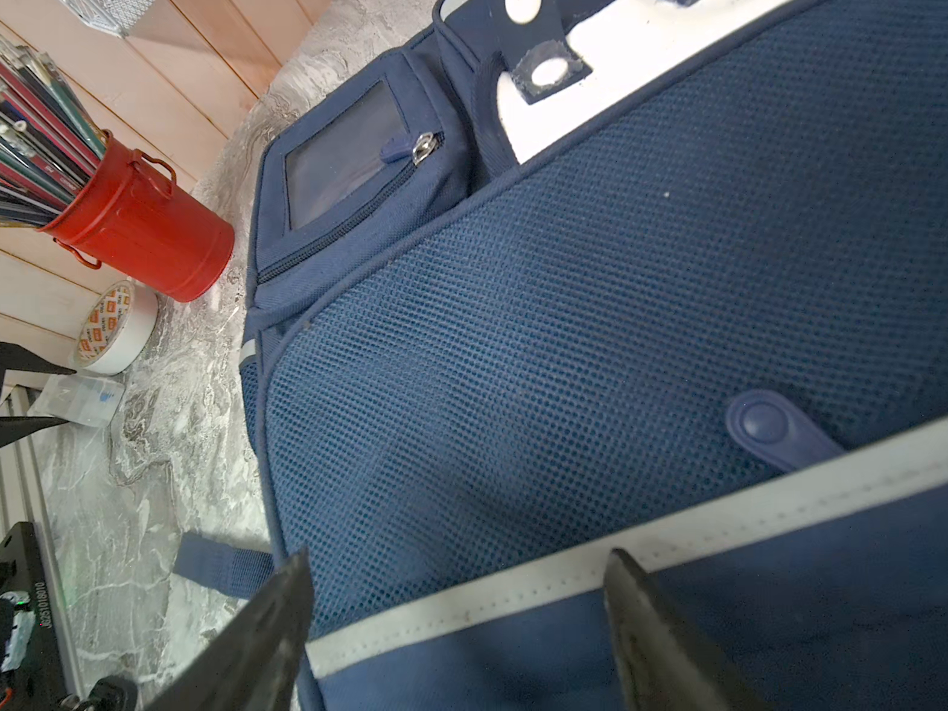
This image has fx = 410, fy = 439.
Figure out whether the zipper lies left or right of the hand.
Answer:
left
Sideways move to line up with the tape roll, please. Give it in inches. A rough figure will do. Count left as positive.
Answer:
+13
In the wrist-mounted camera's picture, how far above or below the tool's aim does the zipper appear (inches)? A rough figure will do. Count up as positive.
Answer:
+3
